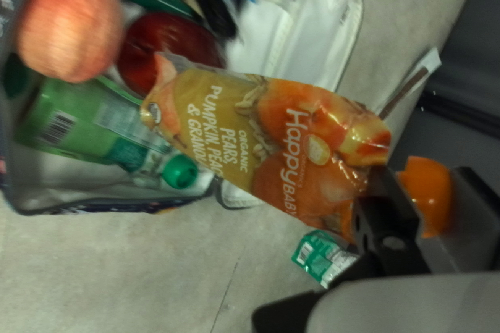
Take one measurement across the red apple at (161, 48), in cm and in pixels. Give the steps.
True size ≈ 7.6 cm
Endpoints: (116, 65), (208, 31)
Apparent size = √((208 - 116)² + (65 - 31)²) = 98 px
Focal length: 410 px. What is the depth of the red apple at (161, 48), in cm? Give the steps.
Depth = focal length × true size / apparent size = 410 × 7.6 / 98 = 31.8 cm
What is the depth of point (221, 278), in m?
0.583
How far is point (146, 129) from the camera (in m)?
0.354
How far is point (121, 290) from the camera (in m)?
0.468
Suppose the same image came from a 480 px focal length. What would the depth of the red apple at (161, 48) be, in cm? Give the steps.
Depth = focal length × true size / apparent size = 480 × 7.6 / 98 = 37.2 cm
